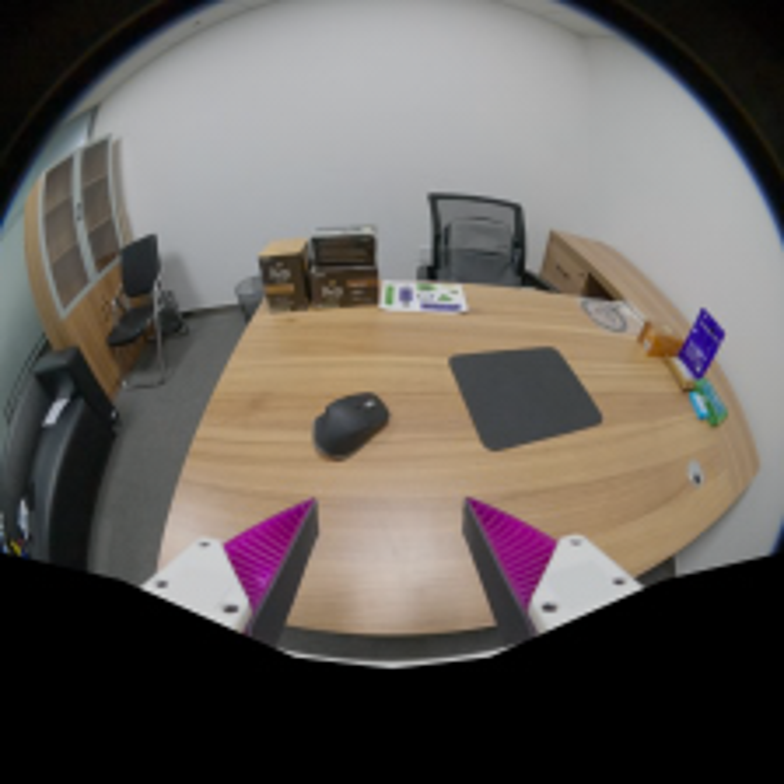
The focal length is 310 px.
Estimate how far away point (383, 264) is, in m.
1.83
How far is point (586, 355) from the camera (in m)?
0.58
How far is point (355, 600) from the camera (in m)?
0.28
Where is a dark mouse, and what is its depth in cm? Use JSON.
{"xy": [348, 421], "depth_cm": 40.3}
